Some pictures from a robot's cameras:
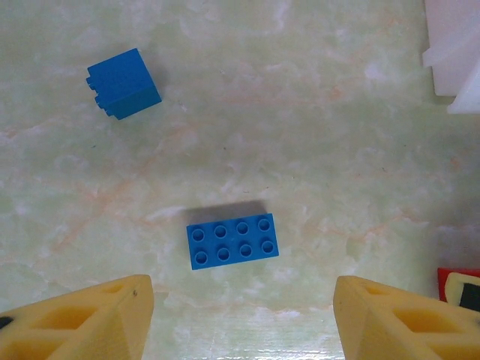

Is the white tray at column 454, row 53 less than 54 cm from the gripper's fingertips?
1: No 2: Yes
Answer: 2
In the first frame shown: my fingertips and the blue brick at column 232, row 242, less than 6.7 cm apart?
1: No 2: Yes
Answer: 1
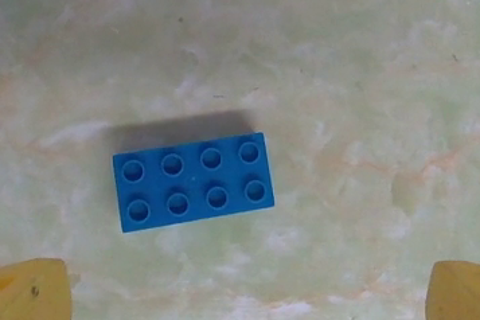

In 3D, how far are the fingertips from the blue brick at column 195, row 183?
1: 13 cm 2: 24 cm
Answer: 1
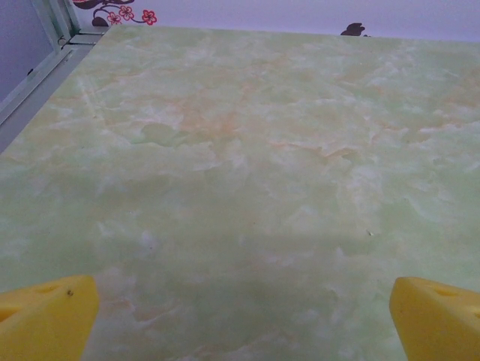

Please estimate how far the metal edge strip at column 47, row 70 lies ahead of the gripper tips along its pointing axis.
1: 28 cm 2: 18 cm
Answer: 1
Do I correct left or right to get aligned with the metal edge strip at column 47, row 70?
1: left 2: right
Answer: 1
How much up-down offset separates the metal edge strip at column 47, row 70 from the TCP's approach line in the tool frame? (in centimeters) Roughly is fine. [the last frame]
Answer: 2 cm up
